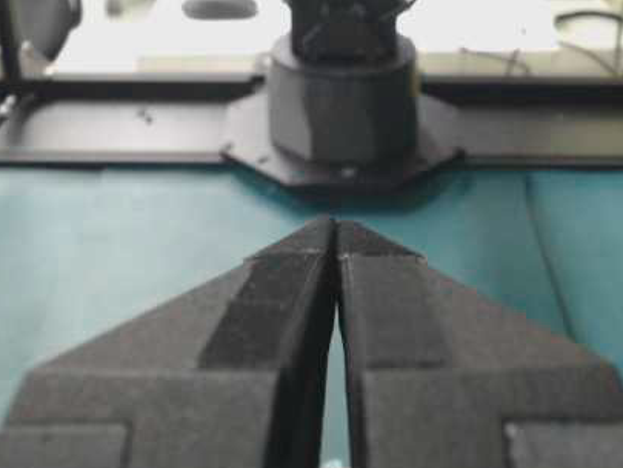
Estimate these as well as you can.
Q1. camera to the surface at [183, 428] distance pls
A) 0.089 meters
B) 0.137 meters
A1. A) 0.089 meters

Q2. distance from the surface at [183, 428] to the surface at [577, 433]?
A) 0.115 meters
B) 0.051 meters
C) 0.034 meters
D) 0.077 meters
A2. C) 0.034 meters

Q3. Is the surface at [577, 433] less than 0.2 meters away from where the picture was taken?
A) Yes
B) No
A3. A) Yes

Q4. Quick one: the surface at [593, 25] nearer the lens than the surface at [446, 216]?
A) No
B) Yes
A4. A) No

